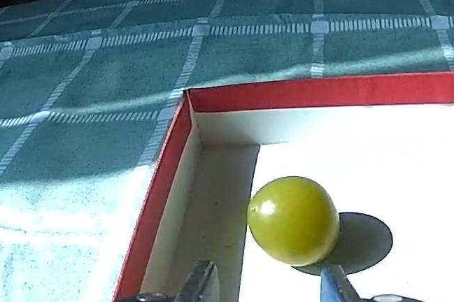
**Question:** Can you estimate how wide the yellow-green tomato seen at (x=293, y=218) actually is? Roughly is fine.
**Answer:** 32 mm

